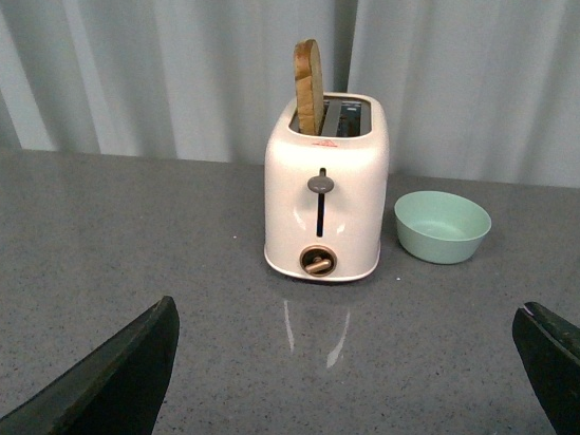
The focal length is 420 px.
The range from the camera to the point at (311, 290) is 18.6 inches.
The point at (285, 265) and the point at (481, 16) sit about 17.7 inches from each other.
The point at (474, 420) has a depth from the camera of 13.1 inches.
Along the camera's viewing axis, the point at (368, 192) is 16.0 inches out.
In this image, the depth of the point at (15, 131) is roughly 31.0 inches.
The point at (285, 265) sits 18.1 inches from the camera.
The range from the camera to the point at (217, 397) is 13.9 inches.
From the look of it, the point at (481, 16) is 23.0 inches from the camera.
